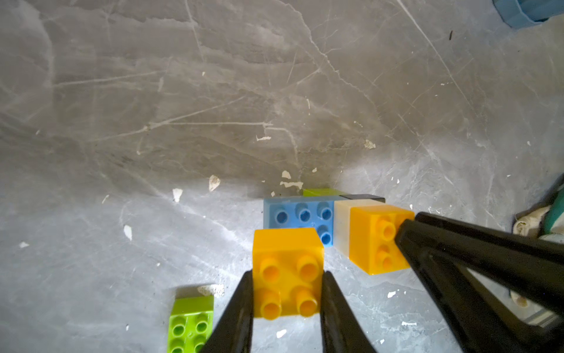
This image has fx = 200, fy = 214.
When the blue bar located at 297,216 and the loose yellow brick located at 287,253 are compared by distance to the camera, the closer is the loose yellow brick.
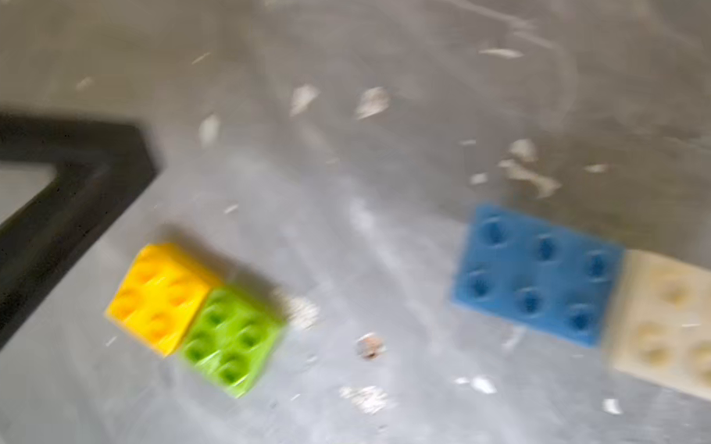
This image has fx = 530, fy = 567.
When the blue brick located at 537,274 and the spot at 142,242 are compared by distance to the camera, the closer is the blue brick located at 537,274.
